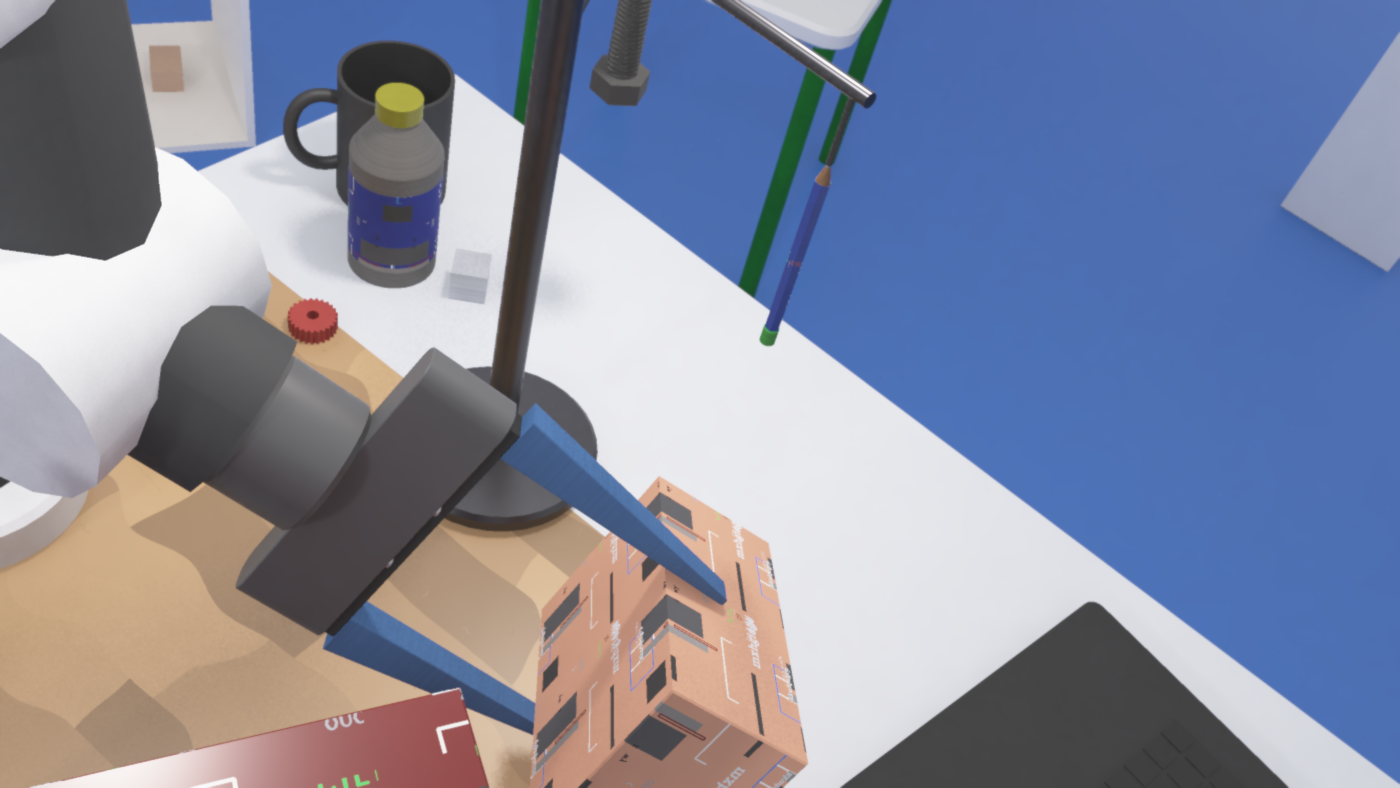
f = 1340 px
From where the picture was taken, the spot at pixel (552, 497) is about 825 millimeters away.
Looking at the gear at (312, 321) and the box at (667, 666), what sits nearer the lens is the box.
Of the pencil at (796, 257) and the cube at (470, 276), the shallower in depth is the pencil.
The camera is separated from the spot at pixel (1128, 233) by 2237 millimeters.
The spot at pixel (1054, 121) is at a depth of 2418 millimeters.
